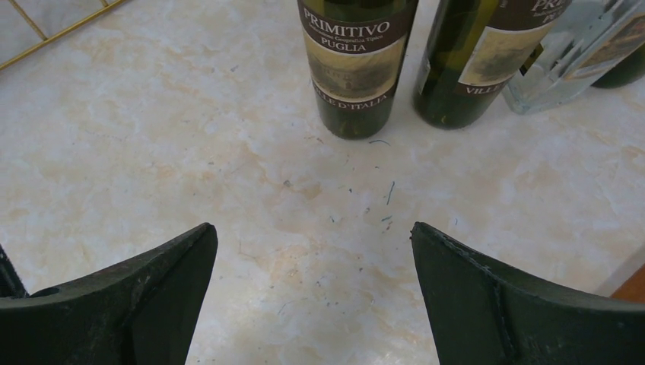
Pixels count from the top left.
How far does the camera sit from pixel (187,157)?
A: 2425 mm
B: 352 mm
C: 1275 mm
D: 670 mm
B
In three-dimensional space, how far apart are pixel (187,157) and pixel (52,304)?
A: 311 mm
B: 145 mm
A
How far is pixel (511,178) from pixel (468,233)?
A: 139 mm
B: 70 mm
B
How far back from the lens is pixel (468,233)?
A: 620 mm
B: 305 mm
B
